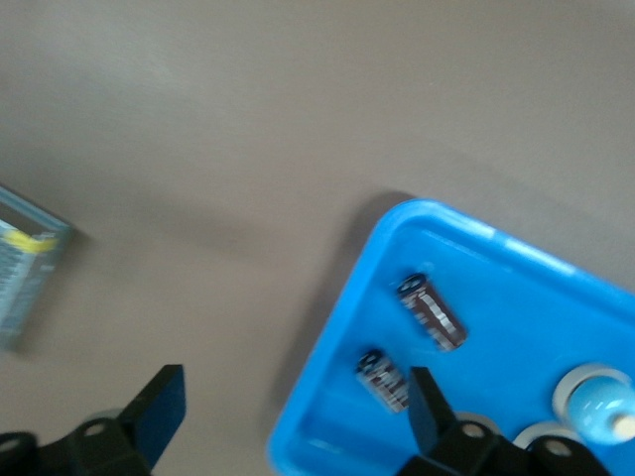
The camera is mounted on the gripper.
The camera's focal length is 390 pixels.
- Which direction, left or right, aligns the end effector with the electrolytic capacitor at pixel (418, 295)?
- right
- camera to the electrolytic capacitor at pixel (418, 295) distance pls
I need it in centimetres. A rough figure will do.
- 30 centimeters
- Vertical misalignment, gripper frame, to the electrolytic capacitor at pixel (418, 295): how much and which way, in centimetres? A rough figure will do.
- 1 centimeter up
